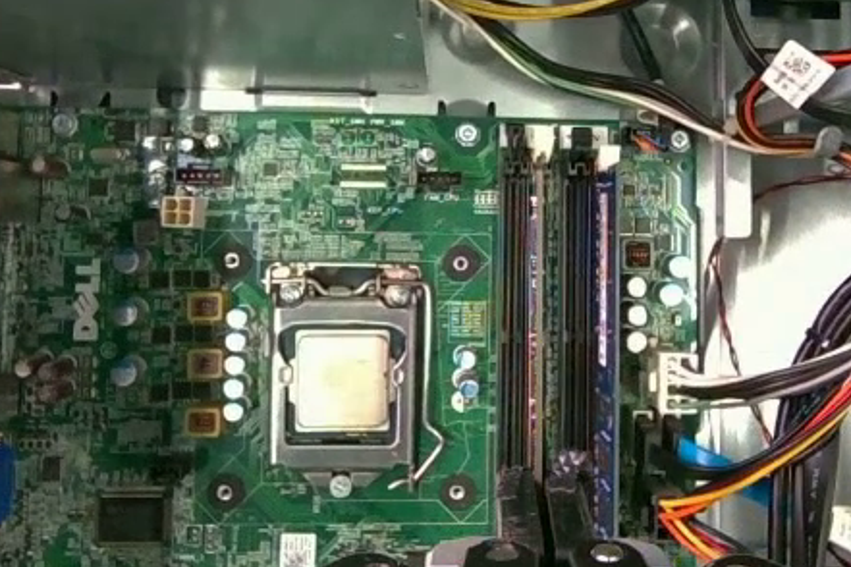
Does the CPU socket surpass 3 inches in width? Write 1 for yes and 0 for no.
0
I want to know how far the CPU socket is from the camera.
9.7 inches.
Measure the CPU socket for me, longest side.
2.6 inches.
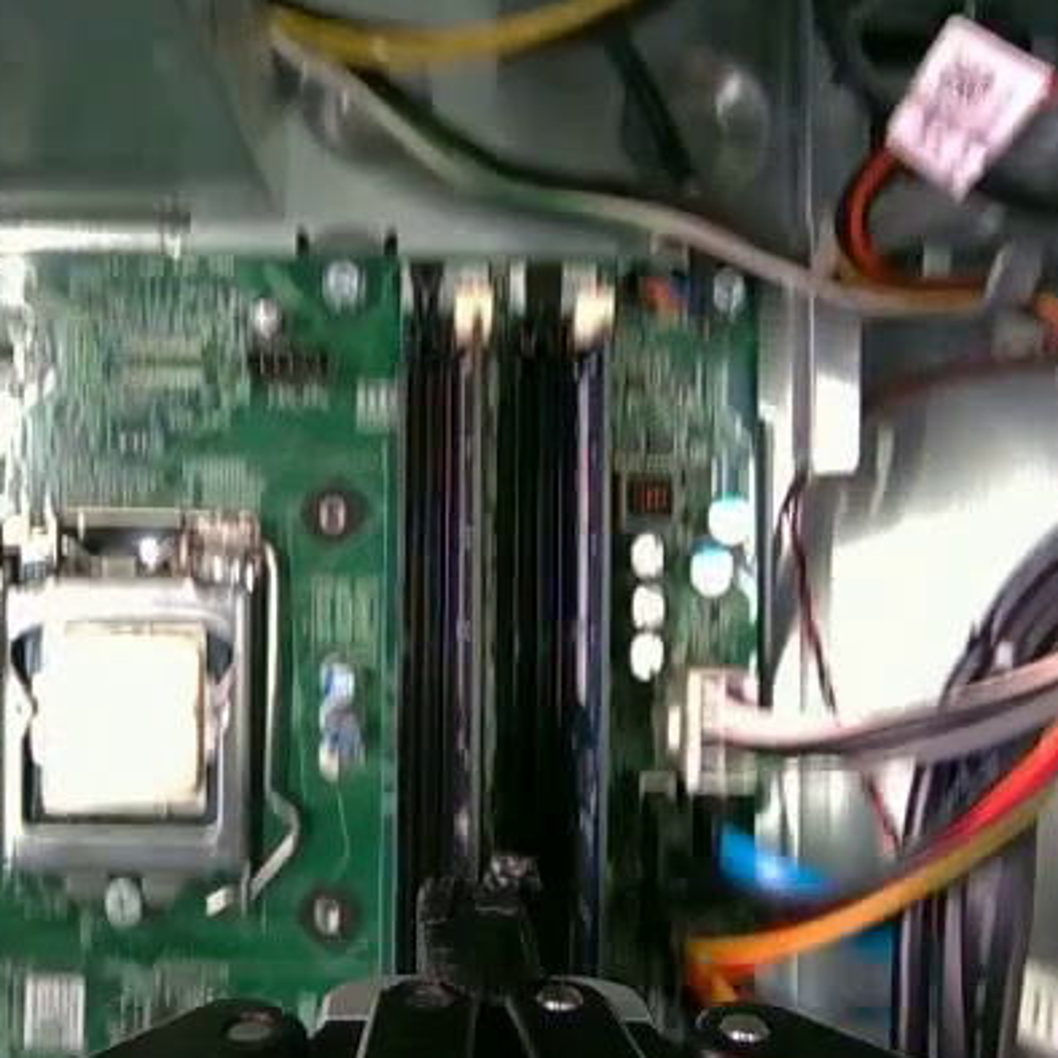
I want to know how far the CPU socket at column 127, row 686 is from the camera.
7.7 inches.
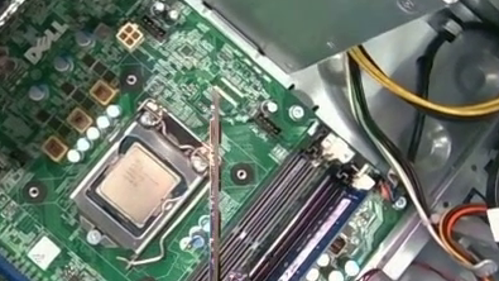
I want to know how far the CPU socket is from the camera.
9.9 inches.
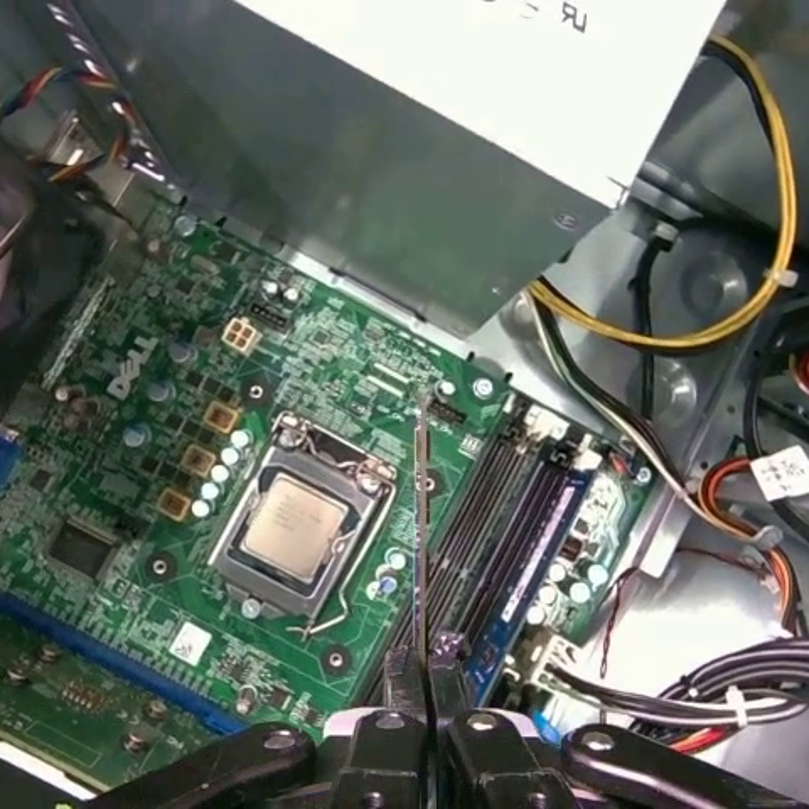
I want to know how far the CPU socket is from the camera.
9.8 inches.
